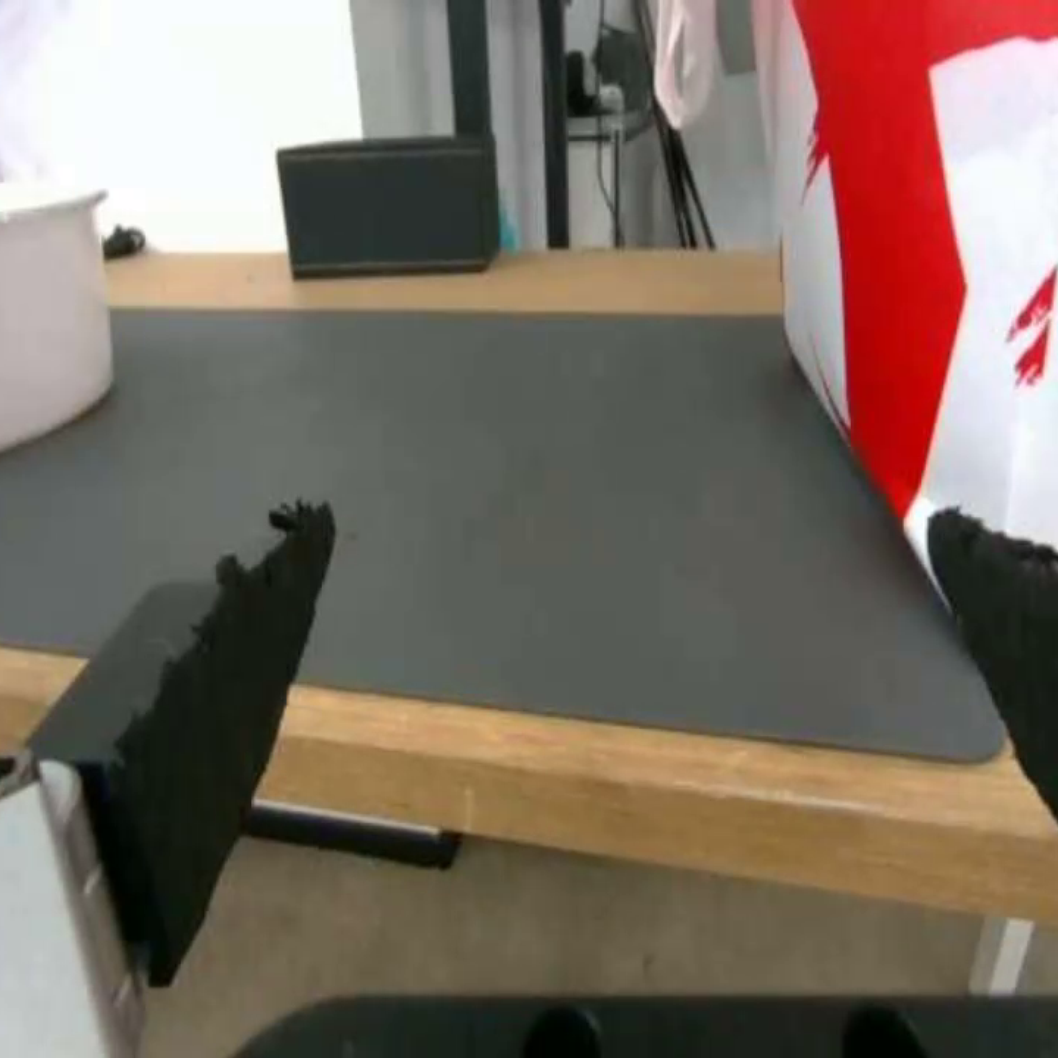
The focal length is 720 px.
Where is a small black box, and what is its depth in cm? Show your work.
Pixel: (375, 207)
Edge pixels: (284, 211), (497, 202)
Span in the image = sqrt((497 - 284)**2 + (211 - 202)**2) = 213 px
Physical span ~ 21.1 cm
Depth = focal length * physical span / span in the image = 720 * 21.1 / 213 = 71.3 cm
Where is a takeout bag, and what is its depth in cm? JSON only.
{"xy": [1026, 185], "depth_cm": 18.4}
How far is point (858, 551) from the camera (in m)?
0.271
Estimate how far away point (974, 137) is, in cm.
19.0
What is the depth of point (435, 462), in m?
0.349
